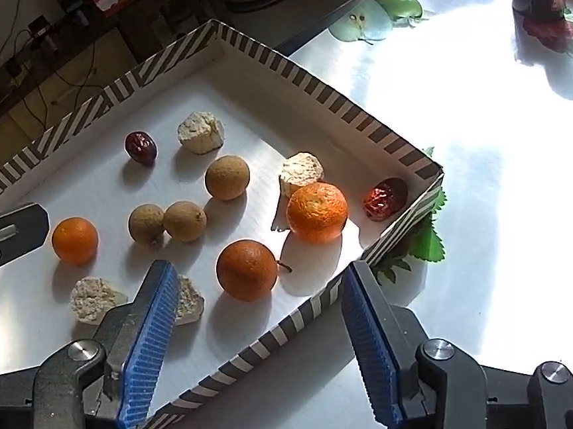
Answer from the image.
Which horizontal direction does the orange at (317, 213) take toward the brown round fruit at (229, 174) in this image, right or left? left
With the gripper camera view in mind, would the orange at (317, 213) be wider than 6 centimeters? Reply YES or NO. NO
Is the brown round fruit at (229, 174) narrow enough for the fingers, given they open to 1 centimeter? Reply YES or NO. NO
